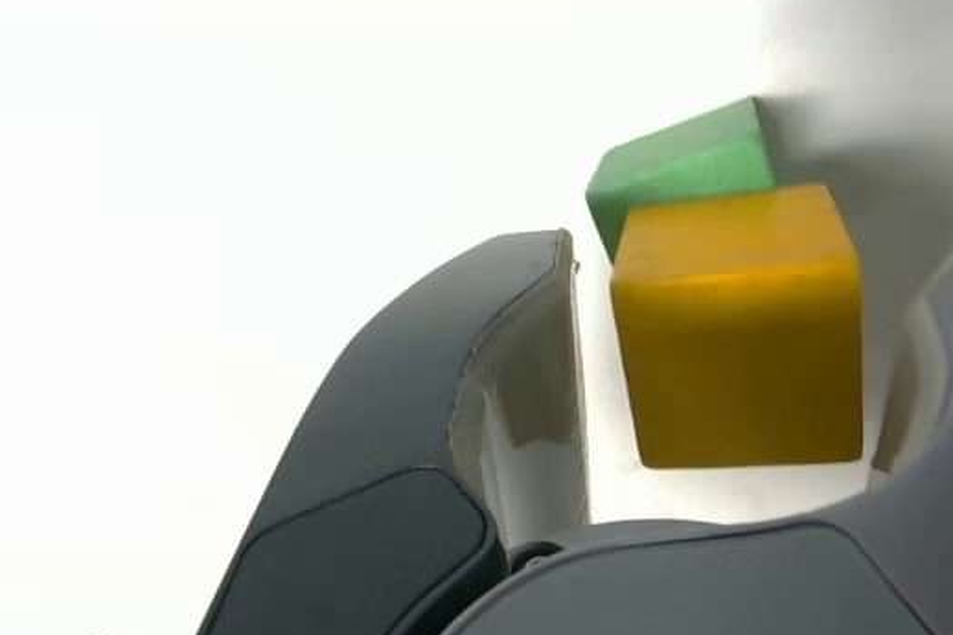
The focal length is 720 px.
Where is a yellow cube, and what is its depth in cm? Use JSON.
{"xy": [736, 334], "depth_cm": 11.6}
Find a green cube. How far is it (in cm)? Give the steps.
Pixel: (687, 175)
Endpoints: (592, 213), (764, 135)
Size in the image = √((764 - 592)² + (213 - 135)²) = 189 px
True size ≈ 3.9 cm
Distance from the camera = focal length × true size / size in the image = 720 × 3.9 / 189 = 14.9 cm
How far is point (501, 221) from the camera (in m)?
0.206
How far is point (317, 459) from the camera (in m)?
0.077
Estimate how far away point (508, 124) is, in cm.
19.3
